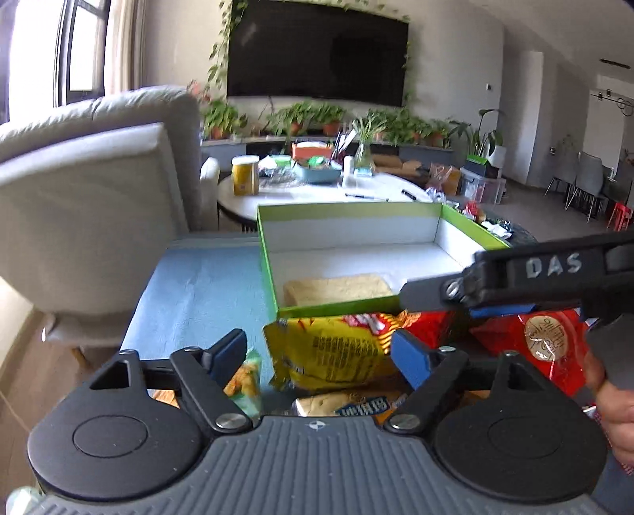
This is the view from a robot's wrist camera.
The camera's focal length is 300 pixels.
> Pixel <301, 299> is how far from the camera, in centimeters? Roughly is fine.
About 26 cm.
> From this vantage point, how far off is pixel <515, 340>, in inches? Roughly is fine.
I'd estimate 8 in.
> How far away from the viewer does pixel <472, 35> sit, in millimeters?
Roughly 2197 mm from the viewpoint.
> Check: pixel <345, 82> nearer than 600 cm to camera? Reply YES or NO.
YES.
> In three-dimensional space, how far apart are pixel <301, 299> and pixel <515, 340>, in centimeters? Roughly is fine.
Roughly 20 cm.
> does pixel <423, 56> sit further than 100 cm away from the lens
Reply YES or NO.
YES.
